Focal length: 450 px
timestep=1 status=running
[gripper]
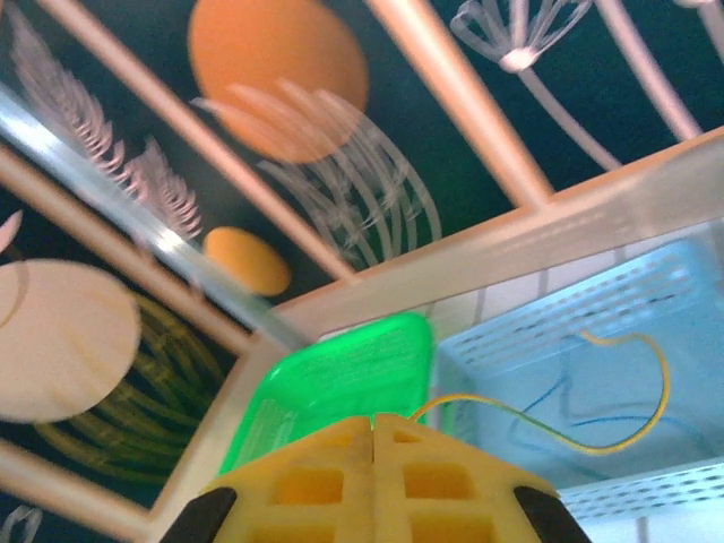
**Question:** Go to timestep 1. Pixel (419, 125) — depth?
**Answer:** About 20.8 in.

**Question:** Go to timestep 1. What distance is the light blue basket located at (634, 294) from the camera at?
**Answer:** Maybe 17.9 in.

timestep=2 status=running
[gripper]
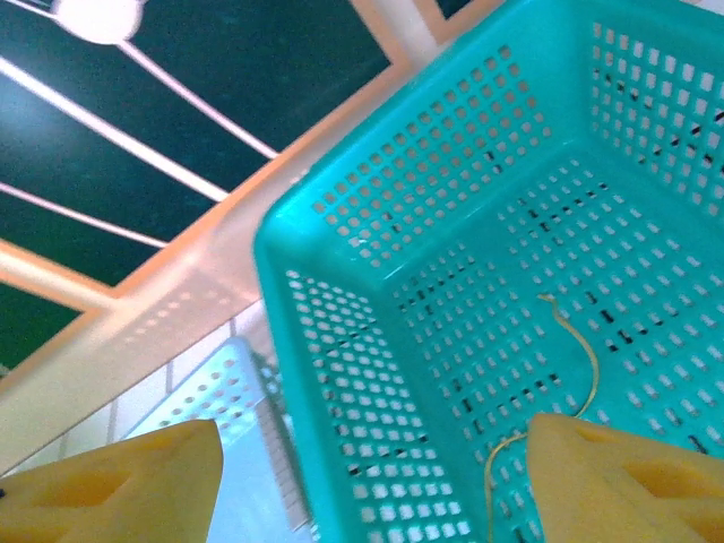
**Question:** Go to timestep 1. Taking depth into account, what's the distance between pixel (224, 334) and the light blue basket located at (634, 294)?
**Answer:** Straight line: 28.1 in.

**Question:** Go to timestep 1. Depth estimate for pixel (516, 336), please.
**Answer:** Around 20.4 in.

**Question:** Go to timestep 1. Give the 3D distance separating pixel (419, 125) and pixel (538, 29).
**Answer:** They're about 6.2 in apart.

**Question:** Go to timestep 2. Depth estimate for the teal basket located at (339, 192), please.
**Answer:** Somewhere near 12.3 in.

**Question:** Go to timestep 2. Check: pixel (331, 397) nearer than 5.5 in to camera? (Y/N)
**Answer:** N

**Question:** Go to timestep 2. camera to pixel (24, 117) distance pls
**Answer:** 10.8 in.

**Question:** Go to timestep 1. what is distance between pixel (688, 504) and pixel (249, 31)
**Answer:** About 24.1 in apart.

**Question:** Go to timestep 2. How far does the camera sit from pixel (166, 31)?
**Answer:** The depth is 10.2 in.

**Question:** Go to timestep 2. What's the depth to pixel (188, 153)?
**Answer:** Roughly 12.6 in.

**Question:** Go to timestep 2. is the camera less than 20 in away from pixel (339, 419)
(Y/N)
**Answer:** Y

